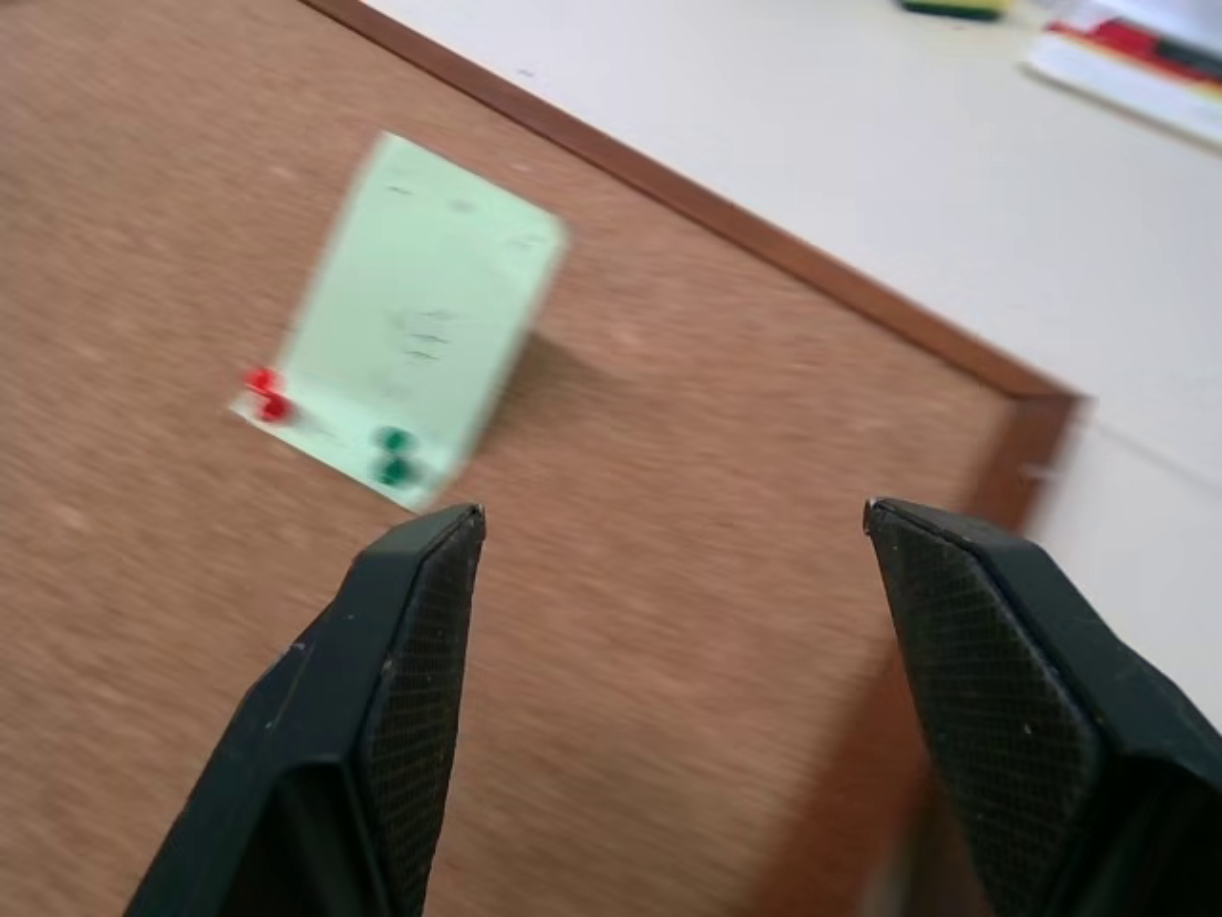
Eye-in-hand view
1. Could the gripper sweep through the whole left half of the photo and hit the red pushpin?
Yes.
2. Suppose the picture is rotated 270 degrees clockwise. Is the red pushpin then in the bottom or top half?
Bottom.
